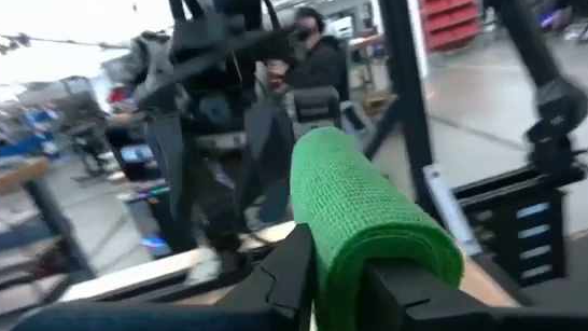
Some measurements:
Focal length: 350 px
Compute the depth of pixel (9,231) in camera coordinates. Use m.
1.6
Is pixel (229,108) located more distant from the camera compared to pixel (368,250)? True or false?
True
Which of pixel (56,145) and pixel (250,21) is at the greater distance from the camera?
pixel (56,145)
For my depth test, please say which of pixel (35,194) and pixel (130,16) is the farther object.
pixel (130,16)
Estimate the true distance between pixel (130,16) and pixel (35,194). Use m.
4.0
